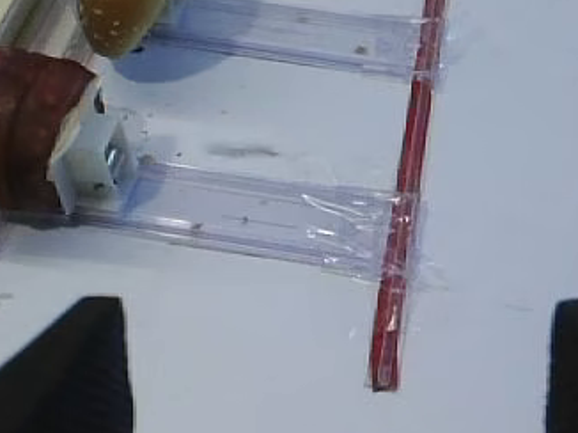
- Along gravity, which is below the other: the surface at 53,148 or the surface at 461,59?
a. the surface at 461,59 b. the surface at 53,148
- a
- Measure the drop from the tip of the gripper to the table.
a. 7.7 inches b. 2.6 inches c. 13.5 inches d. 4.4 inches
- a
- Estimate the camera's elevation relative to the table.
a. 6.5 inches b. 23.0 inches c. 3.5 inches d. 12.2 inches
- d
